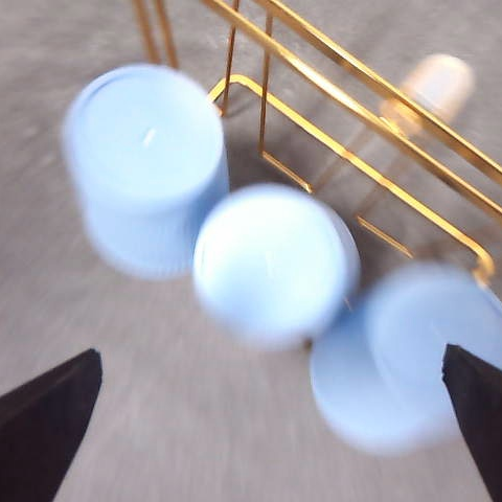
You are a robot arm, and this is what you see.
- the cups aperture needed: 60 millimeters
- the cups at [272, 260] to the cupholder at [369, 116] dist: 61 millimeters
